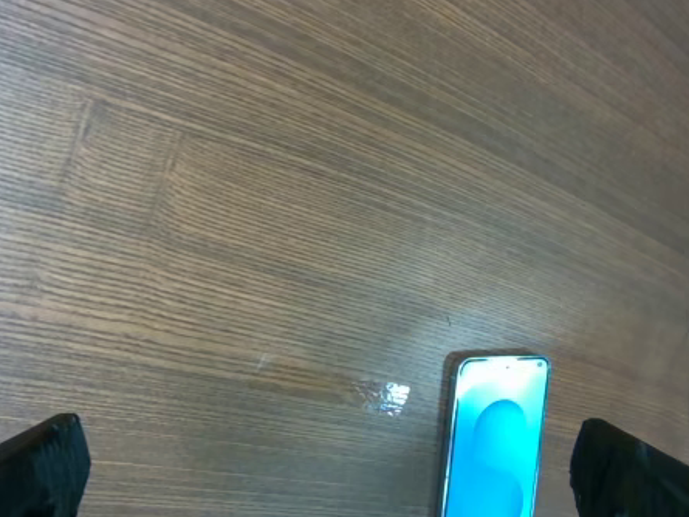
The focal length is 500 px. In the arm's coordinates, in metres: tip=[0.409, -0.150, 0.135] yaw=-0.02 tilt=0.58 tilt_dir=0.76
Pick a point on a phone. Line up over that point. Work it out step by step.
Phone: at (497, 403)
Spot straight below the gripper: (200, 321)
Error right in the image ≈ 0.171 m
Error up in the image ≈ -0.060 m
Image right, in the arm's axes = (cos(yaw), sin(yaw)) = (cos(-0.02), sin(-0.02)) = (1.000, -0.020)
Image up, in the arm's axes = (-sin(yaw), cos(yaw)) = (0.020, 1.000)
Move = error right × image right + error up × image up = 0.171 × (1.000, -0.020) + (-0.060) × (0.020, 1.000) = (0.170, -0.063) m
Target = tip + move = (0.409, -0.150) + (0.170, -0.063) = (0.579, -0.213) m
Length of the move = √(0.170² + (-0.063)²) = 0.181 m
Already lined up (within 0.02 m)? 0.181 ≥ 0.02, so no
